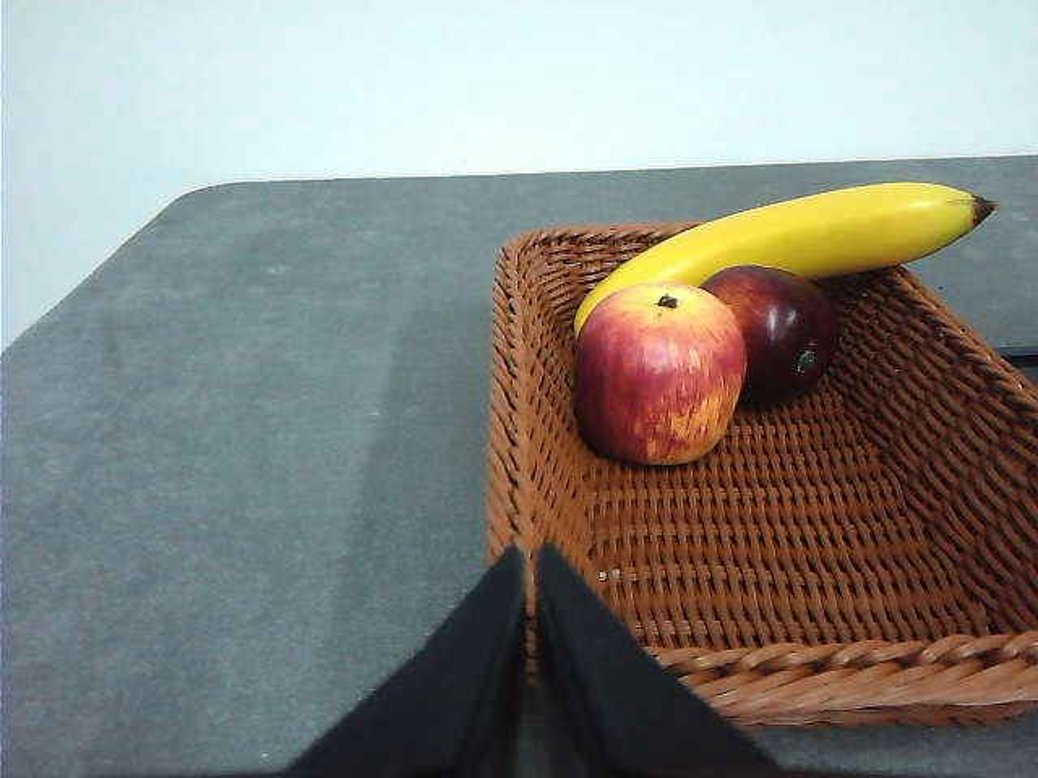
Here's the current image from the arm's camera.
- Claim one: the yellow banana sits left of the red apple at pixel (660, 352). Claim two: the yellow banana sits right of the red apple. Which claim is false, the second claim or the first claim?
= the first claim
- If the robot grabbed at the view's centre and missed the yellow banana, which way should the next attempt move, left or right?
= right
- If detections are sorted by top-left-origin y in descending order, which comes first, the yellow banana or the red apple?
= the red apple
